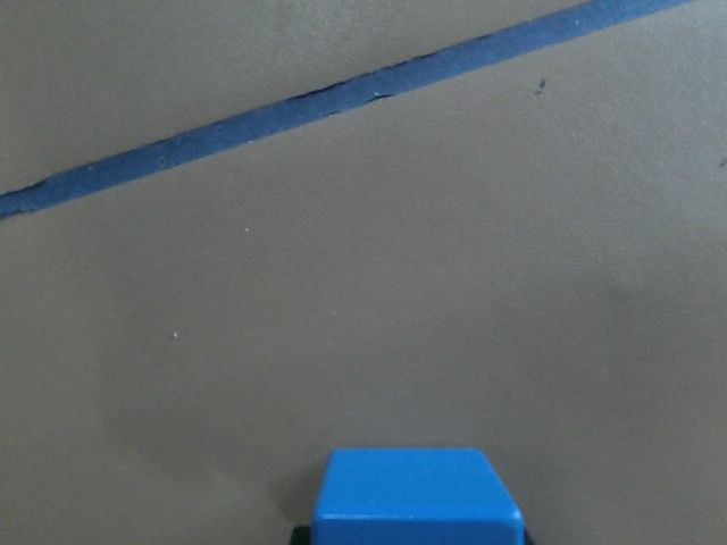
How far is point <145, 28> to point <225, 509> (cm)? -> Around 16.8 centimeters, point to point.
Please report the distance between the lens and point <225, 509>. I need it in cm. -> Looks like 17.8 centimeters.
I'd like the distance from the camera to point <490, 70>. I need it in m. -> 0.178 meters from the camera.
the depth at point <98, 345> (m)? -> Its depth is about 0.180 meters.
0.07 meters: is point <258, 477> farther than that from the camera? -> yes
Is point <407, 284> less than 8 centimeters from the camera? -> no
